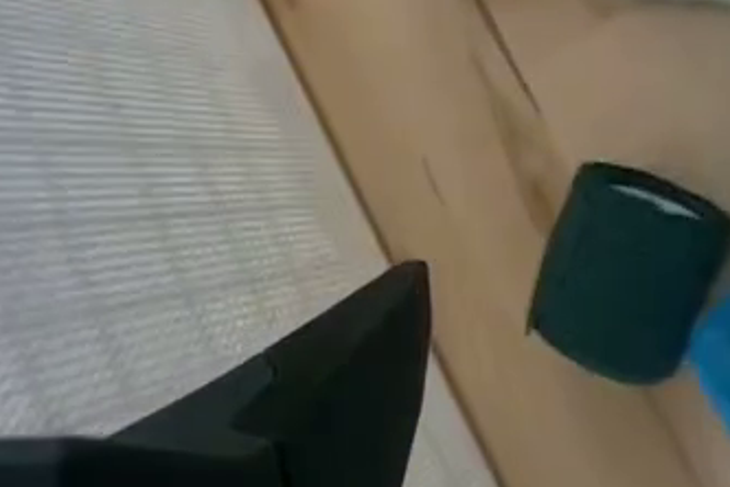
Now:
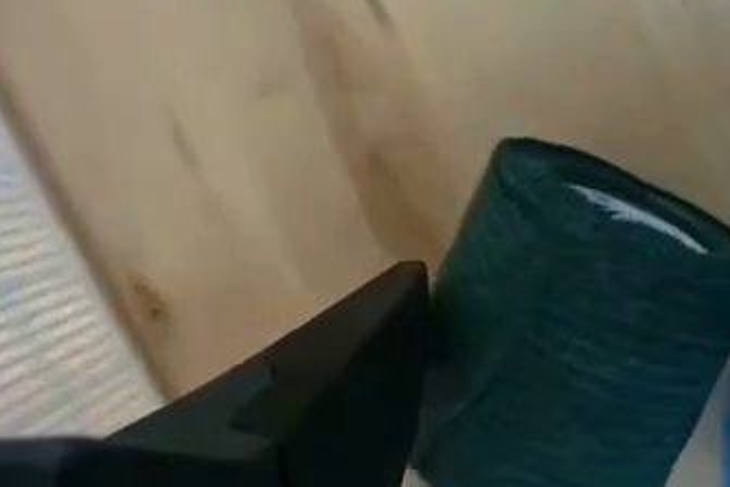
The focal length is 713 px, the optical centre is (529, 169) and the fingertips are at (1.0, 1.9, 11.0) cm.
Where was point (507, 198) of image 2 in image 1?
[581, 196]
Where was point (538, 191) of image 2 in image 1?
[599, 186]
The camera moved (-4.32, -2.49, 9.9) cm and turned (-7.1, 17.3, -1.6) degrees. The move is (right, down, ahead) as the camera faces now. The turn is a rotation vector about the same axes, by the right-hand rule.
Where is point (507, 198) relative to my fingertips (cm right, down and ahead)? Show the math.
Same point in image 1: (581, 196)
Lens distortion: small
Without the rotation = (581, 196) rotated by (7.1, -17.3, 1.6) degrees = (363, 105)
Disparity in x = 363 − 507 = -144 px
Pixels from centre = 363 − 529 = -166 px
Depth = (focal length × move right − pixels from centre × move ahead) / disparity = (713 × (-4.32) − (-166) × 9.9) / (-144) = (-3080.16 − (-1643.4)) / (-144) = -1436.76 / (-144) = 10.0 cm
Right of the camera = (x − centre x) × depth / focal length = (507 − 529) × 10.0 / 713 = -0.3 cm
Down from the camera = (y − centre y) × depth / focal length = (198 − 169) × 10.0 / 713 = 0.4 cm
From the fingertips = (right, down, depth) − fingertips = (-0.3, 0.4, 10.0) − (1.0, 1.9, 11.0) = (-1.3, -1.5, -1.0) cm
If I closed now, would that point be between the fingertips? maybe
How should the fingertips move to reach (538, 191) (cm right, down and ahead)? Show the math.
Same point in image 1: (599, 186)
Lens distortion: small
Without the rotation = (599, 186) rotated by (7.1, -17.3, 1.6) degrees = (382, 95)
Disparity in x = 382 − 538 = -156 px
Pixels from centre = 382 − 529 = -147 px
Depth = (focal length × move right − pixels from centre × move ahead) / disparity = (713 × (-4.32) − (-147) × 9.9) / (-156) = (-3080.16 − (-1455.3)) / (-156) = -1624.86 / (-156) = 10.4 cm
Right of the camera = (x − centre x) × depth / focal length = (538 − 529) × 10.4 / 713 = 0.1 cm
Down from the camera = (y − centre y) × depth / focal length = (191 − 169) × 10.4 / 713 = 0.3 cm
From the fingertips = (right, down, depth) − fingertips = (0.1, 0.3, 10.4) − (1.0, 1.9, 11.0) = (-0.9, -1.6, -0.6) cm
If I closed now, would that point be between the fingertips? maybe
